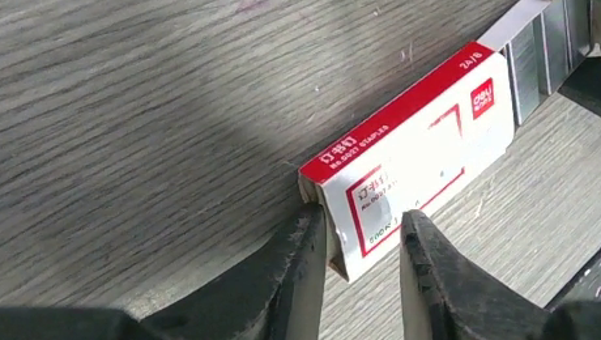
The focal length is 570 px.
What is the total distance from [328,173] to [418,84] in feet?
0.127

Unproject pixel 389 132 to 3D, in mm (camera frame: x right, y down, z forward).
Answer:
(23, -9, 140)

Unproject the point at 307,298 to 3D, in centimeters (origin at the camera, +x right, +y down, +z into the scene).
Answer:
(0.2, 2.5, 11.1)

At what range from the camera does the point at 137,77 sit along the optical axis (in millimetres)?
107

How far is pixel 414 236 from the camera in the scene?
115 millimetres

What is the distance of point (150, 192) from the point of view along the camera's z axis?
4.70 inches

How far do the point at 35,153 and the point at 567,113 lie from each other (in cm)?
19.9

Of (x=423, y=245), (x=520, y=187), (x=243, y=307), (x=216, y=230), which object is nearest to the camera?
(x=243, y=307)

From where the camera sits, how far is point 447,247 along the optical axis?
4.26 inches

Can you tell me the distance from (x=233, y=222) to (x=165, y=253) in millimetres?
17

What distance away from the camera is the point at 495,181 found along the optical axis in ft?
0.682

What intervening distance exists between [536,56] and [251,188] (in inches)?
3.97

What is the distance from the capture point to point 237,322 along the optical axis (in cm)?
7.5

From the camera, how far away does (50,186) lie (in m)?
0.106

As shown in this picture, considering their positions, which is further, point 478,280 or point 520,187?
point 520,187

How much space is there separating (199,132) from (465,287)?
0.206ft

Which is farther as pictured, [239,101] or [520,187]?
[520,187]

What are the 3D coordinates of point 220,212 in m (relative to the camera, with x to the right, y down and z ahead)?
(-0.018, 0.010, 0.133)

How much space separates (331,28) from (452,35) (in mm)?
46

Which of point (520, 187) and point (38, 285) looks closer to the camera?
point (38, 285)

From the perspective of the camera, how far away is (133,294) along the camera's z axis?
12.7 centimetres

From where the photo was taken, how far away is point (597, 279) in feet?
1.125

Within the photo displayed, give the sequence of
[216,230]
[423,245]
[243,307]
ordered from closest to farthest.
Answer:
[243,307], [423,245], [216,230]
